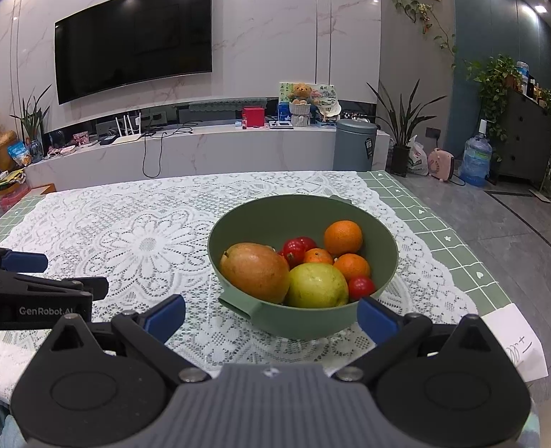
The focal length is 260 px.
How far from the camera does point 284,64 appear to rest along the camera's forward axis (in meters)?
1.616

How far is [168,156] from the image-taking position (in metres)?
1.586

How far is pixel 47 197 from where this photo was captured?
57.6cm

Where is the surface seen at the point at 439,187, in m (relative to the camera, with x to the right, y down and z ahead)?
(1.243, -0.290, 1.744)

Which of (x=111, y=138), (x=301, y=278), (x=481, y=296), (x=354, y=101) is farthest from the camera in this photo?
(x=354, y=101)

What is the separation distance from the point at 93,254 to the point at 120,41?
5.684ft

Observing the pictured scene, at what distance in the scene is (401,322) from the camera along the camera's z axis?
3.55 inches

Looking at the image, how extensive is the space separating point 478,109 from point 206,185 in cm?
263.4

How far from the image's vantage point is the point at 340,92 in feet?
5.770

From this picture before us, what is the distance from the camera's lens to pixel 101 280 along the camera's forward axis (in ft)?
0.566

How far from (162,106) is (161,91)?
0.113 meters

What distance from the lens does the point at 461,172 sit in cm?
193.6

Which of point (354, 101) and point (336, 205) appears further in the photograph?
point (354, 101)

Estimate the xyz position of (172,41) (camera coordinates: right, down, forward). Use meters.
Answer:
(-0.661, -1.192, 1.343)

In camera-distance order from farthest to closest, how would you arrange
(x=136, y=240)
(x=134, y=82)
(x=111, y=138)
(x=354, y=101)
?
1. (x=354, y=101)
2. (x=111, y=138)
3. (x=134, y=82)
4. (x=136, y=240)

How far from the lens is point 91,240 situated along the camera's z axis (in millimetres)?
402

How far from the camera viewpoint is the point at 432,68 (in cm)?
165.8

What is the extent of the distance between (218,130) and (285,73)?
0.629 metres

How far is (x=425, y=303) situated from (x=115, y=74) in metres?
2.029

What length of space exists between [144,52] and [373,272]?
6.123 ft

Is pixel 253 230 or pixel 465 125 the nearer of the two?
pixel 253 230

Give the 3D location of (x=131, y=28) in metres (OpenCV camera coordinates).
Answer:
(-0.944, -1.317, 1.224)

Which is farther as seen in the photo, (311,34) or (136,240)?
(311,34)
